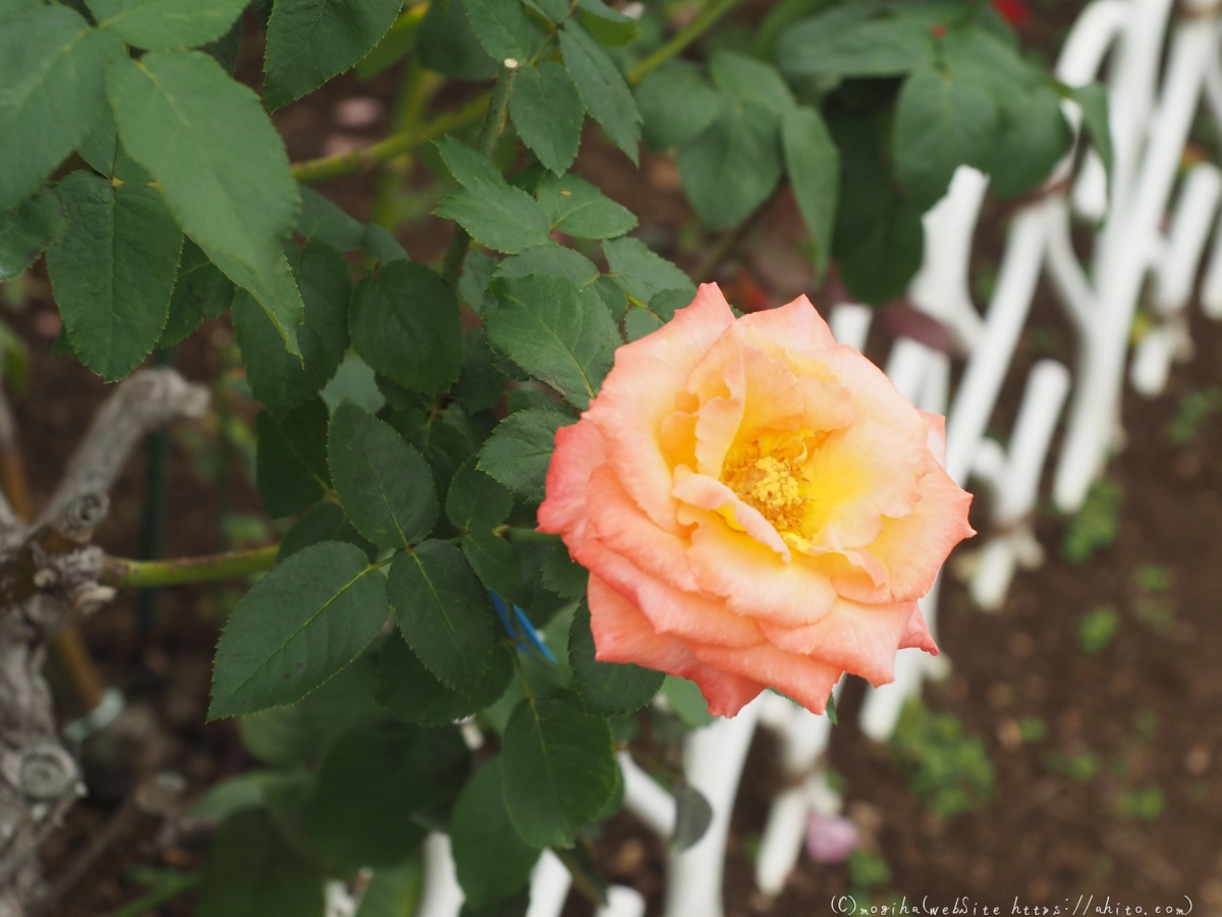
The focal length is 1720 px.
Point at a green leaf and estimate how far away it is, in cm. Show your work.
Pixel: (215, 169)
Endpoints: (147, 54), (298, 353)
Size in pixels = √((298 − 147)² + (353 − 54)²) = 335 px
True size ≈ 6.6 cm
Distance = focal length × true size ÷ size in pixels = 1720 × 6.6 ÷ 335 = 33.9 cm
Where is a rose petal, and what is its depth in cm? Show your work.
Pixel: (655, 398)
Endpoints: (628, 491), (704, 283)
Size in pixels = √((704 − 628)² + (491 − 283)²) = 221 px
True size ≈ 4.9 cm
Distance = focal length × true size ÷ size in pixels = 1720 × 4.9 ÷ 221 = 38.1 cm
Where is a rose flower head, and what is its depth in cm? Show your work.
Pixel: (756, 507)
Endpoints: (605, 383), (935, 650)
Size in pixels = √((935 − 605)² + (650 − 383)²) = 424 px
True size ≈ 9.5 cm
Distance = focal length × true size ÷ size in pixels = 1720 × 9.5 ÷ 424 = 38.5 cm
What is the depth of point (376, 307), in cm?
46.4
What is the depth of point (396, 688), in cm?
46.7
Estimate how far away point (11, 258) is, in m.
0.394
